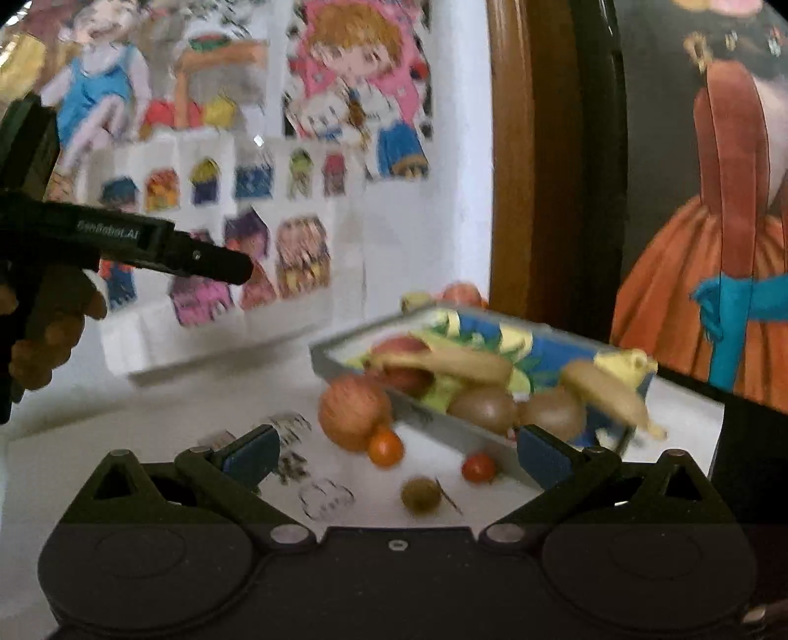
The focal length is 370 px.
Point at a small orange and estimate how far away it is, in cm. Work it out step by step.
Position in the image: (387, 450)
Endpoints: (372, 462), (398, 436)
Apparent size = √((398 - 372)² + (462 - 436)²) = 37 px
True size ≈ 3.0 cm
Distance from the camera = focal length · true size / apparent size = 370 · 3.0 / 37 = 30.0 cm
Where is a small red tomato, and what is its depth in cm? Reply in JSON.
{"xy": [480, 467], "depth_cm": 27.1}
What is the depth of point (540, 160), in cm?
51.7
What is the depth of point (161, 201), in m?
0.325
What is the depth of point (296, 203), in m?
0.439
